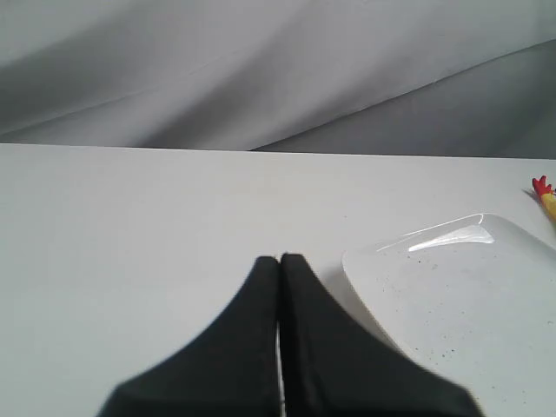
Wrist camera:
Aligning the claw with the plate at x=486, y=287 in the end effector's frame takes 18.7 centimeters right and 14.7 centimeters down.
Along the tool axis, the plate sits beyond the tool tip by 23.1 centimeters.
